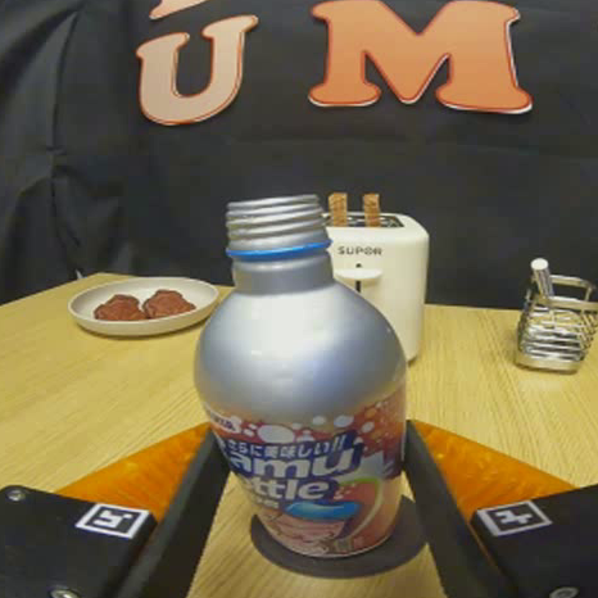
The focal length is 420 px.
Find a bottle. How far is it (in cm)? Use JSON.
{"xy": [300, 359], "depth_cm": 10.1}
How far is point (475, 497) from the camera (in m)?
0.084
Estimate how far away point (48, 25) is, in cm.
67.5
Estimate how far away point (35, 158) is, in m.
0.766
